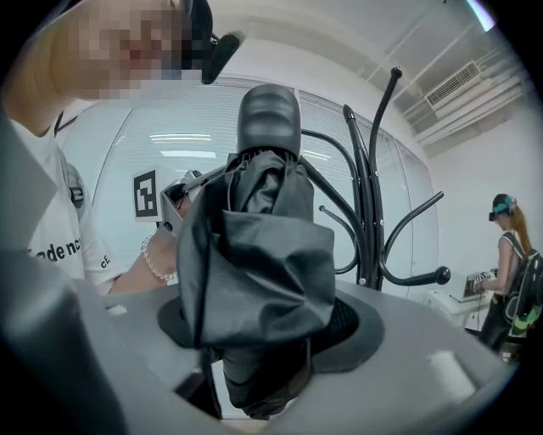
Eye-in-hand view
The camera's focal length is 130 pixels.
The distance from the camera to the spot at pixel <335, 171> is 0.661m.
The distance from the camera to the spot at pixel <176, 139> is 0.508m.
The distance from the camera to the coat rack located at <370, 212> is 0.212m.
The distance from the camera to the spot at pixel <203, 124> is 0.537m.
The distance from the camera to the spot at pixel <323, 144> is 0.684m.
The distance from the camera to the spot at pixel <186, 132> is 0.519m.
